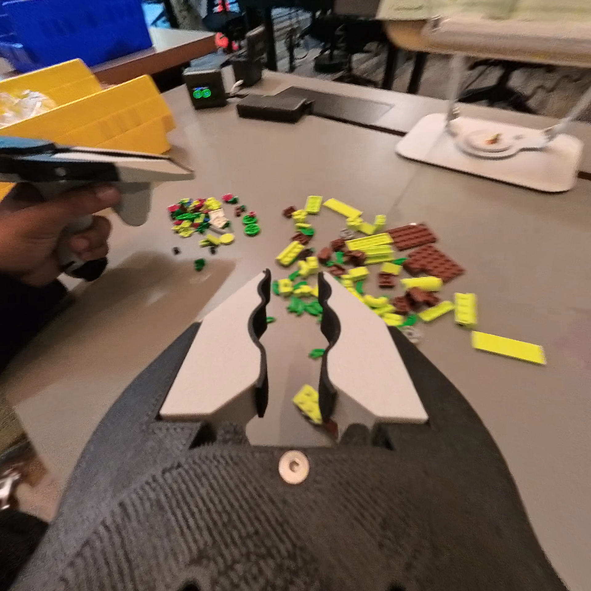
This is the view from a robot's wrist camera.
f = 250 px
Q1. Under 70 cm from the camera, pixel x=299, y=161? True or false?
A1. true

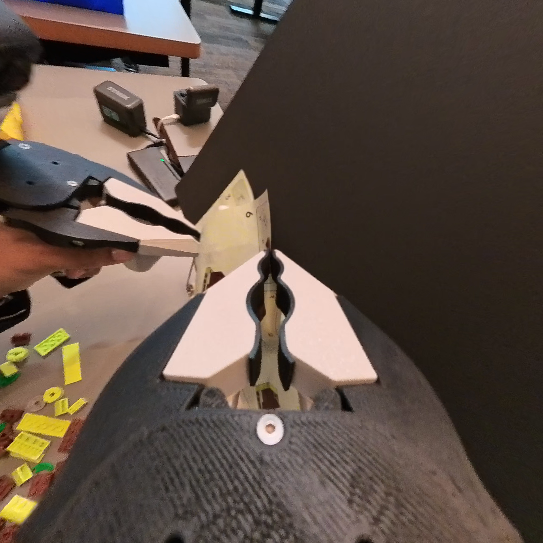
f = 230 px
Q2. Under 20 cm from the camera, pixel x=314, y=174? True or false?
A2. true

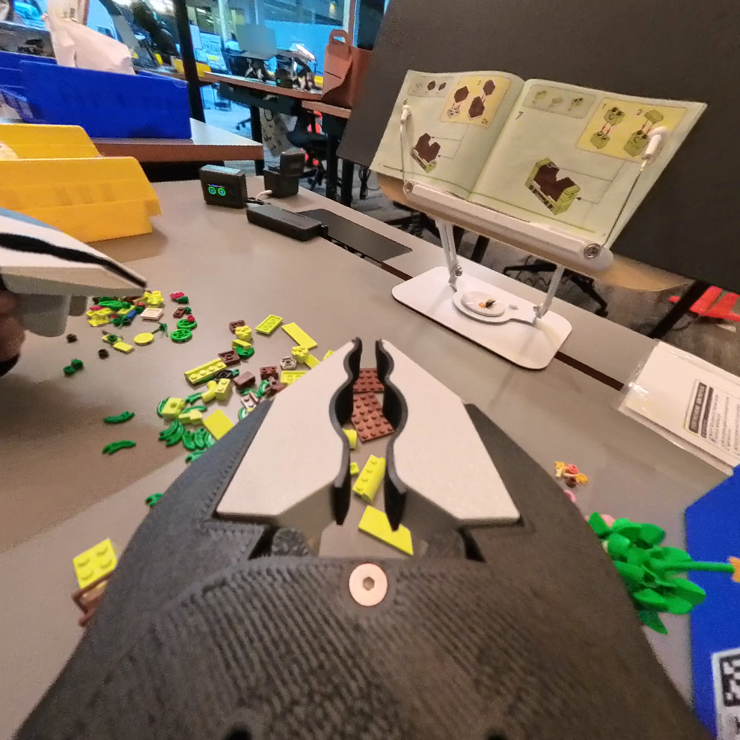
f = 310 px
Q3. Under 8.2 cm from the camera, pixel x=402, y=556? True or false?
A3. false

